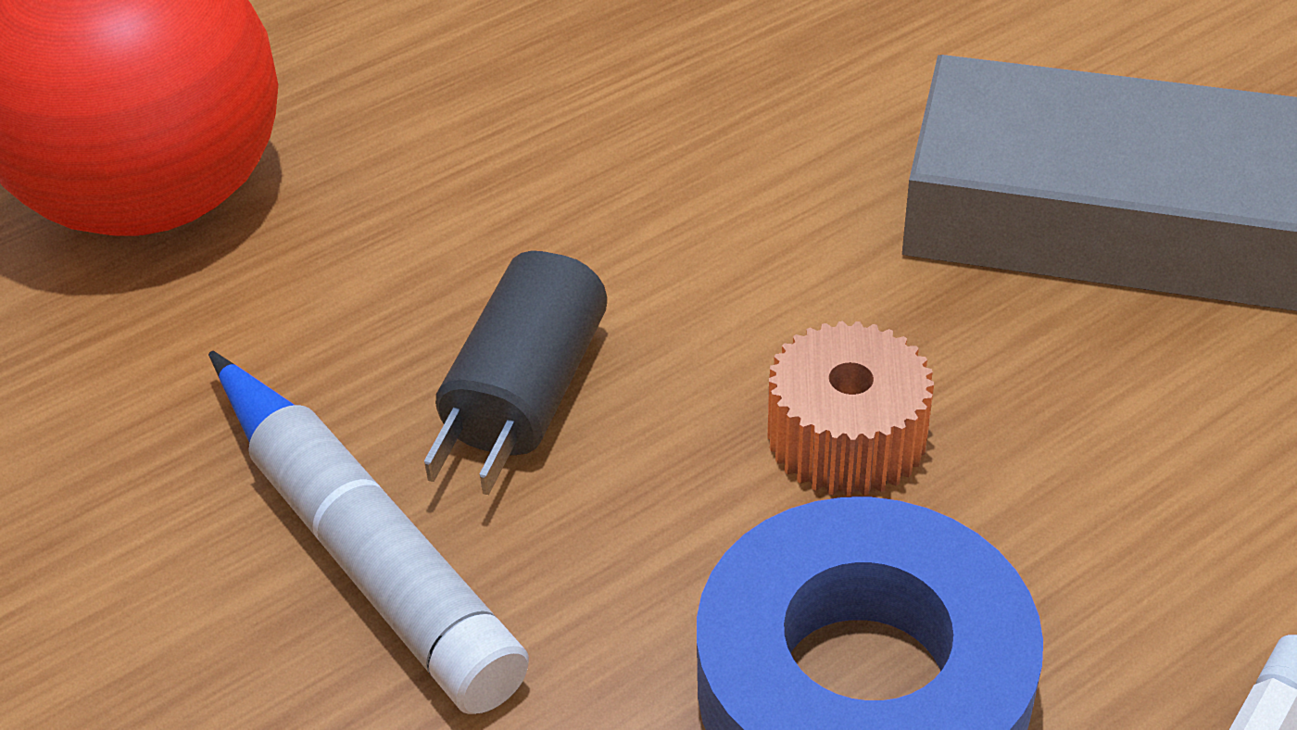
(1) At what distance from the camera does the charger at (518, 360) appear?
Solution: roughly 0.382 meters
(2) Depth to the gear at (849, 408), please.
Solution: roughly 0.374 meters
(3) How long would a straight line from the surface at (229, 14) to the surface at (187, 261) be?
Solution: roughly 0.064 meters
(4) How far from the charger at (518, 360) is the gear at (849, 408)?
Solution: roughly 0.072 meters
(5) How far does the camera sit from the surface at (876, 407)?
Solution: roughly 0.374 meters
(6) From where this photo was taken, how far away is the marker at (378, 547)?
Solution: roughly 0.354 meters
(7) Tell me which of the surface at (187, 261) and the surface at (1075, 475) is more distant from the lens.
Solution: the surface at (187, 261)
